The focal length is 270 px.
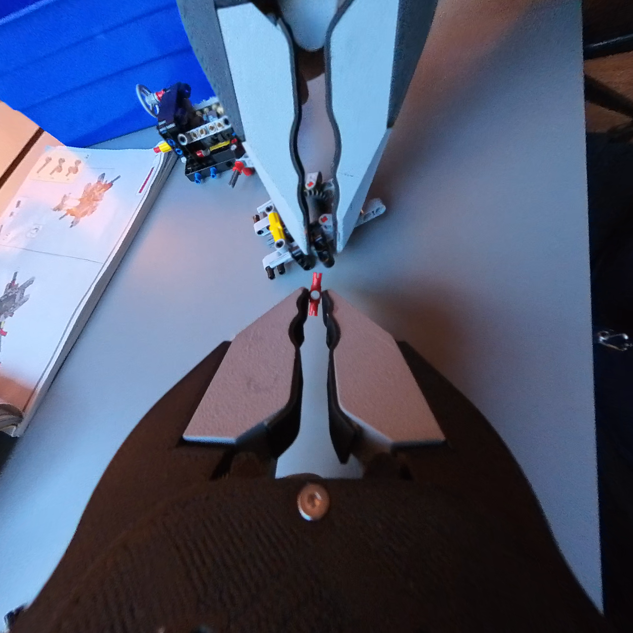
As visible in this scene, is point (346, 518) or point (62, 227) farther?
point (62, 227)

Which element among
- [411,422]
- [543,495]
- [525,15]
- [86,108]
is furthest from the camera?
[86,108]

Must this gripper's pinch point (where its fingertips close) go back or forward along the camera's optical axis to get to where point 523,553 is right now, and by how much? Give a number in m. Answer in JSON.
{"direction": "back", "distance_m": 0.106}

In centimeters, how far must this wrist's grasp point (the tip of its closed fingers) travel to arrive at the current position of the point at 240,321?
6.3

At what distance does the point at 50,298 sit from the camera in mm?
225

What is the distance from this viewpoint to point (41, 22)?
21.0cm

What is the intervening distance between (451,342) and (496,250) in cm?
6.4

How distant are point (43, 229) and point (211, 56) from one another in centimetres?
28.6

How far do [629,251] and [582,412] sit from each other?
5.46 inches

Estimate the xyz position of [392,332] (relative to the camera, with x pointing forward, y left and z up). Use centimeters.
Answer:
(15.7, -4.5, -0.9)

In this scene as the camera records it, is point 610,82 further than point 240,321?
Yes

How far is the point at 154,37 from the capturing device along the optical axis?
22.3 cm

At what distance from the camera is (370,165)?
0.12 metres

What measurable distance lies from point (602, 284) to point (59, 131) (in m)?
0.53

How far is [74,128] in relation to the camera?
291 millimetres

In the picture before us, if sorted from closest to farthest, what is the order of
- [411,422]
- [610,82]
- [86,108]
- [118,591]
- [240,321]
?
[118,591]
[411,422]
[240,321]
[86,108]
[610,82]

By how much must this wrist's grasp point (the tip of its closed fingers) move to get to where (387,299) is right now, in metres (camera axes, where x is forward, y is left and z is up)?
(0.012, -0.044, -0.004)

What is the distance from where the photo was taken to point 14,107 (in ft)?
0.88

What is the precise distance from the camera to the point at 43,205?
282 millimetres

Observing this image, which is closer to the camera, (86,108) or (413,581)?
(413,581)

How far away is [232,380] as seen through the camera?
0.08 metres

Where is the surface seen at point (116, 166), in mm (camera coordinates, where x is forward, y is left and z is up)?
(276, 207, 156)

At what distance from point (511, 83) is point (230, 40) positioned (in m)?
0.22

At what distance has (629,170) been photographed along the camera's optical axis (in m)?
0.25

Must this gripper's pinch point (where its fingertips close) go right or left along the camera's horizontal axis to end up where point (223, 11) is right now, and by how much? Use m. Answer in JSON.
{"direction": "left", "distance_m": 0.034}

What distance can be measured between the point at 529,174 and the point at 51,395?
14.46 inches

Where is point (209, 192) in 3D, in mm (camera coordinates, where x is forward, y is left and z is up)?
(236, 95, 110)
